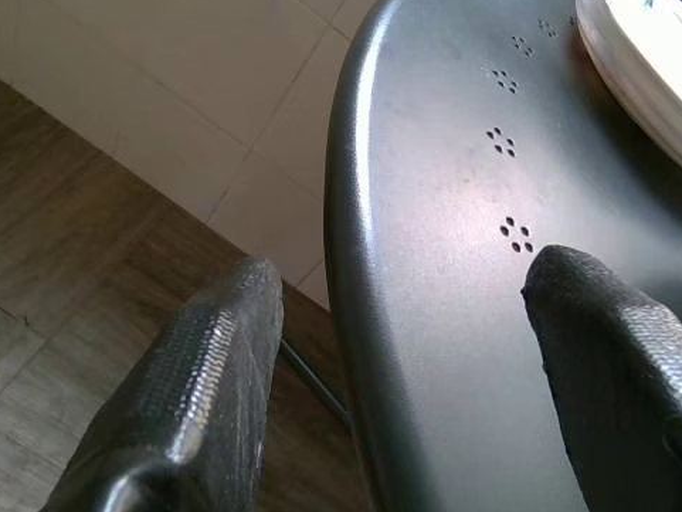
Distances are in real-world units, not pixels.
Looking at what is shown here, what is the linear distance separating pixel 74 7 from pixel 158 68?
0.149 meters

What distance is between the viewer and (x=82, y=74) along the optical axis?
89.8 cm

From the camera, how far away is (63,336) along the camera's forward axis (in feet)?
2.720

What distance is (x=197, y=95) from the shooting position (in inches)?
33.06

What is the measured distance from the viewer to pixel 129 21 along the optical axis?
809mm

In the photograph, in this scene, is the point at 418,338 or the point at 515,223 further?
the point at 515,223

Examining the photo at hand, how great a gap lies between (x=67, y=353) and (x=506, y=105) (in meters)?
0.754

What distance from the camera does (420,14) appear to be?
269 millimetres

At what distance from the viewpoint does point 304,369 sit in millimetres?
926

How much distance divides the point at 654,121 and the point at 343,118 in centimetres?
20.9

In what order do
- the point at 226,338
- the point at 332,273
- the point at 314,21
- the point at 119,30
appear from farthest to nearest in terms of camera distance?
the point at 119,30
the point at 314,21
the point at 332,273
the point at 226,338

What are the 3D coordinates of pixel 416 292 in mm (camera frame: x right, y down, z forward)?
(22, 11, 165)

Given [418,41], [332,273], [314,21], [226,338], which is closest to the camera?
[226,338]

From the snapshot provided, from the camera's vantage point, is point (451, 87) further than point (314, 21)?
No

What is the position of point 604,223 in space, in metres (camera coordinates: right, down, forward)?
(0.117, -0.015, 0.250)

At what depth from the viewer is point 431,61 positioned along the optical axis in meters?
0.249

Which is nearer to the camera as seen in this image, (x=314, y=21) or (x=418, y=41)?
(x=418, y=41)

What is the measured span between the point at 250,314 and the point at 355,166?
0.113 m

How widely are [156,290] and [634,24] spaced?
2.586 feet

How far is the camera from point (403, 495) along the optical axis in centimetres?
13.1

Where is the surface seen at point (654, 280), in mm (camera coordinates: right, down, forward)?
(136, 10, 244)

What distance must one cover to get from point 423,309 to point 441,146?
7.8cm

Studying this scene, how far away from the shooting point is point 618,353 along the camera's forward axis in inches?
2.64
